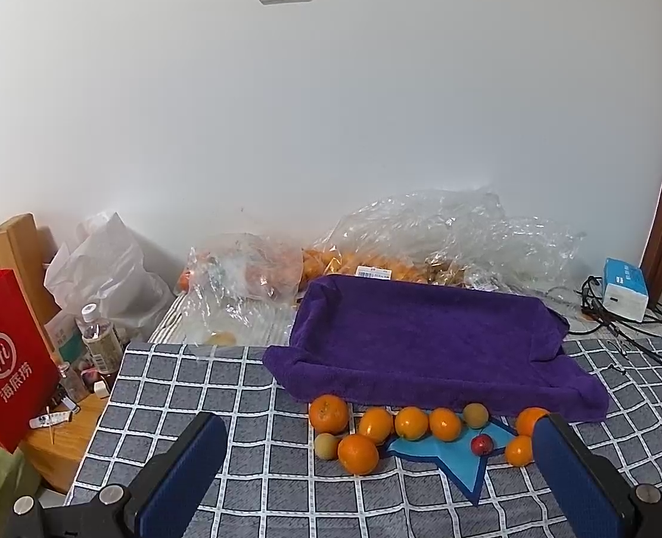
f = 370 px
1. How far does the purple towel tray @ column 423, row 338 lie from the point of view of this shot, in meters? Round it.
About 0.47 m
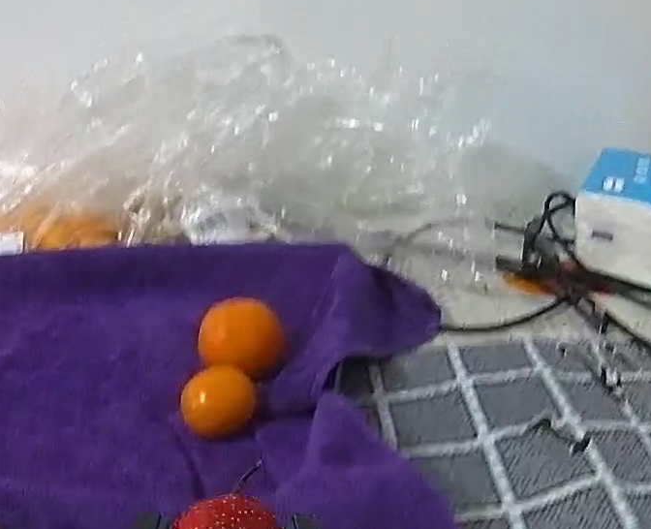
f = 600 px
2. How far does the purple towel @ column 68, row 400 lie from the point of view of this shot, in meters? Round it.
About 0.28 m
